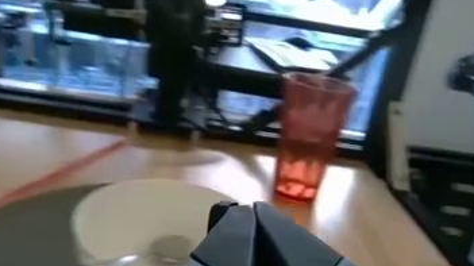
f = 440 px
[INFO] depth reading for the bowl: 41.6 cm
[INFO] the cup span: 16.4 cm
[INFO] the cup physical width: 6.9 cm
